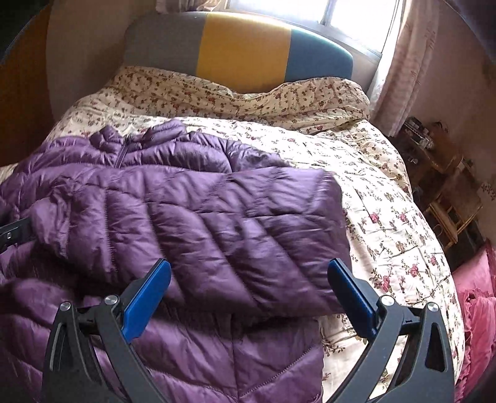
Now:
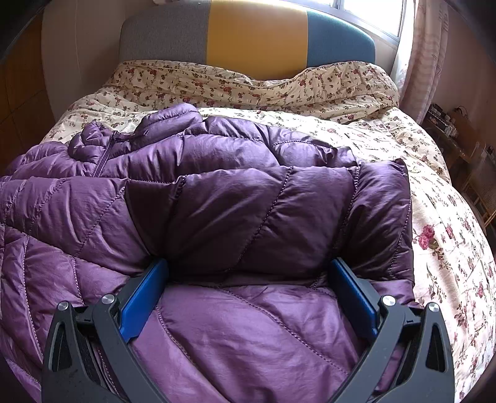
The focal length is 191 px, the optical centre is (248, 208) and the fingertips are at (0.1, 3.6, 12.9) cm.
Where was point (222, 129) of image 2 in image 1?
[198, 140]
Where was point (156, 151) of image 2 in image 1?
[158, 149]
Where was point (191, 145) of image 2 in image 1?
[180, 147]
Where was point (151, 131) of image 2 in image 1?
[155, 137]
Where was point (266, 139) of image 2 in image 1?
[224, 148]
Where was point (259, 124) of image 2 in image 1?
[223, 137]
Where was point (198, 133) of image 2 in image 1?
[184, 140]
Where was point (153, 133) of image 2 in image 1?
[156, 138]
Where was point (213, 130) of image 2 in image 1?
[193, 140]
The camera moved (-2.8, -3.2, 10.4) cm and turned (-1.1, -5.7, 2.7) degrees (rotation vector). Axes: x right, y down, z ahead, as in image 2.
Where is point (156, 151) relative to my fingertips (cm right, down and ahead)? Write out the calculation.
Same point in image 1: (158, 149)
Lens distortion: too large to triangulate
Depth: about 13.6 cm
Right of the camera: about -7.5 cm
Down from the camera: about -4.6 cm
From the fingertips = (right, down, depth) - fingertips = (-7.5, -4.6, 13.6) - (0.1, 3.6, 12.9) = (-7.6, -8.2, 0.7) cm
Between the fingers? no
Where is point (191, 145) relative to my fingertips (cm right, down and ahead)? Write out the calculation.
Same point in image 1: (180, 147)
Lens distortion: small
Corrected for the turn = (180, 147) rotated by (1.1, 5.7, -2.7) degrees = (198, 148)
Shift in x = 198 - 191 = 7 px, too small to triangulate
Depth: about 13.6 cm
Right of the camera: about -4.4 cm
Down from the camera: about -4.9 cm
From the fingertips = (right, down, depth) - fingertips = (-4.4, -4.9, 13.6) - (0.1, 3.6, 12.9) = (-4.5, -8.5, 0.7) cm
Between the fingers? no
